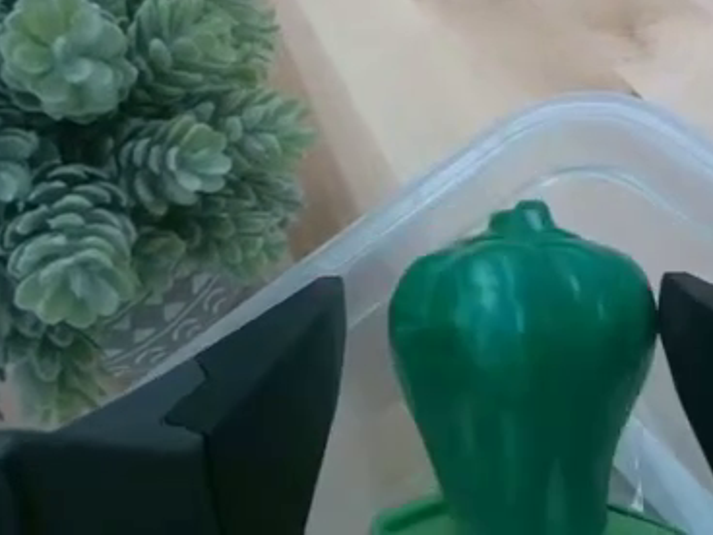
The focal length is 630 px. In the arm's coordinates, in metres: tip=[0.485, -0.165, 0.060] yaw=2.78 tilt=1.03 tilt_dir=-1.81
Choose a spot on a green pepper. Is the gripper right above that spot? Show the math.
Green pepper: pixel (522, 336)
Where the gripper would land: (504, 296)
Error right in the image ≈ 0.004 m
Error up in the image ≈ -0.013 m
Image right, in the arm's axes = (cos(yaw), sin(yaw)) = (cos(2.78), sin(2.78)) = (-0.935, 0.354)
Image up, in the arm's axes = (-sin(yaw), cos(yaw)) = (-0.354, -0.935)
Move = error right × image right + error up × image up = 0.004 × (-0.935, 0.354) + (-0.013) × (-0.354, -0.935) = (0.001, 0.014) m
New position = tip + move = (0.485, -0.165) + (0.001, 0.014) = (0.486, -0.151) m
Distance to move = √(0.001² + 0.014²) = 0.014 m
Lined up (within 0.02 m)? 0.014 < 0.02, so yes
